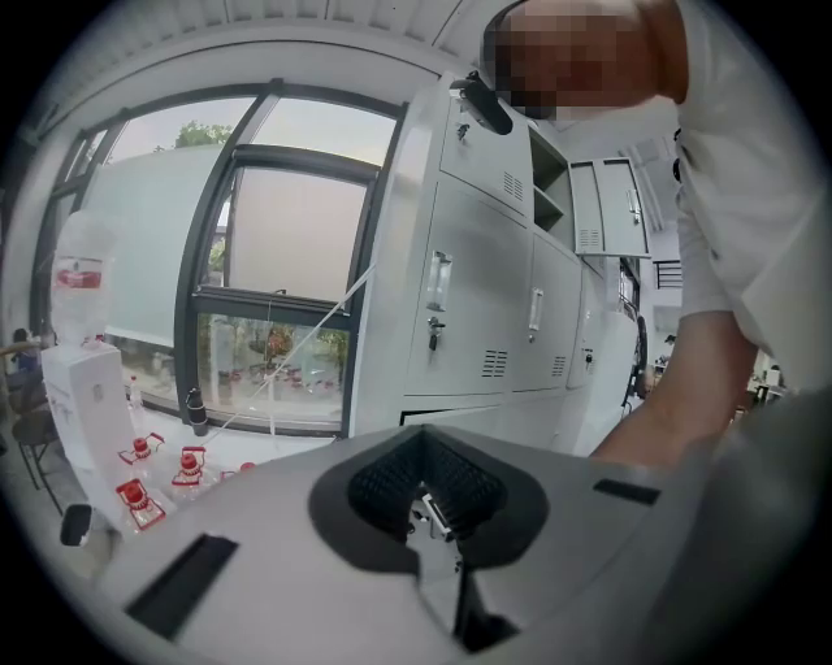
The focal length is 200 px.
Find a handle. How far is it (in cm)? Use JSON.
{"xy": [440, 261], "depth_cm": 34.5}
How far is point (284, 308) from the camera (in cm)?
83.6
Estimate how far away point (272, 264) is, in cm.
93.4
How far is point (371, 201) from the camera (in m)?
0.925
